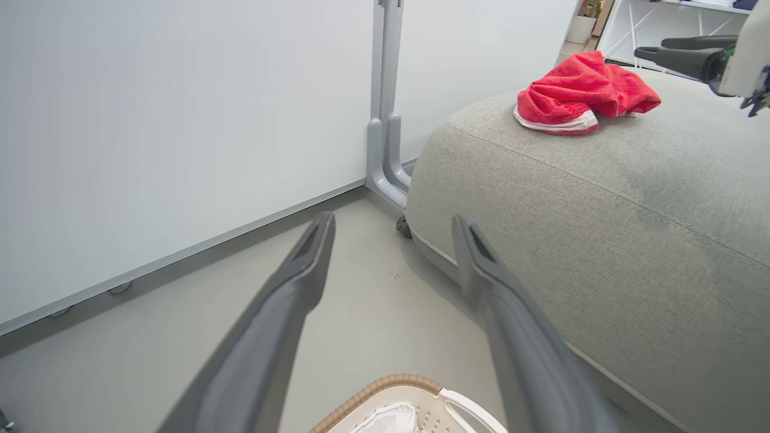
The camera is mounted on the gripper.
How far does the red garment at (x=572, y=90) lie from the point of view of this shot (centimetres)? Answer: 38.0
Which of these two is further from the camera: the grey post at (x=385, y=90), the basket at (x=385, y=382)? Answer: grey post
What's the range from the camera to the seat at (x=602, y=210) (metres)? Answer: 0.329
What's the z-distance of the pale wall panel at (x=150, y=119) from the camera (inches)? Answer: 16.0
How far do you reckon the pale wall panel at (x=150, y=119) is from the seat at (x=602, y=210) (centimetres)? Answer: 60.2
